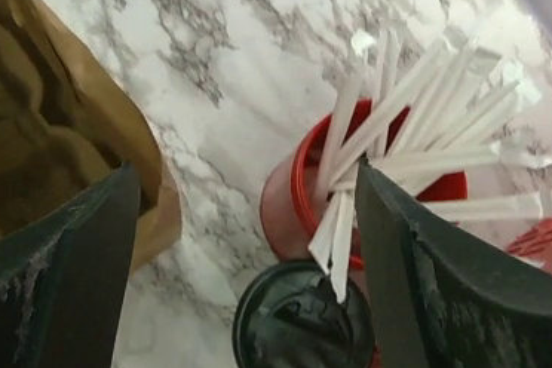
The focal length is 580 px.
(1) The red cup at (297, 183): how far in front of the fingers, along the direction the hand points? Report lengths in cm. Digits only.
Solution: 10.9
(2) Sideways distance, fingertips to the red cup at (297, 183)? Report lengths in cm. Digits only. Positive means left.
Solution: -2.4
